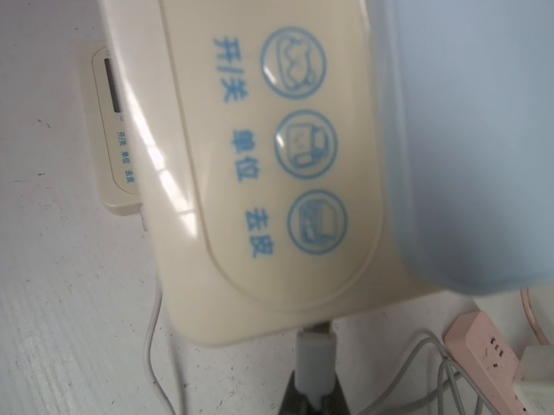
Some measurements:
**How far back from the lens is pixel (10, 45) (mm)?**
261mm

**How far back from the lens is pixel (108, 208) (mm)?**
225mm

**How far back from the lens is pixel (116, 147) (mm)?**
232mm

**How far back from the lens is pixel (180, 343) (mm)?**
216mm

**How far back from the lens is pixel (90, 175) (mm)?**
241mm

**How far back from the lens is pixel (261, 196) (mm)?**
59mm

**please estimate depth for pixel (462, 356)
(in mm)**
240mm

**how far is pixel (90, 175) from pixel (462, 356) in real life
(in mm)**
340mm

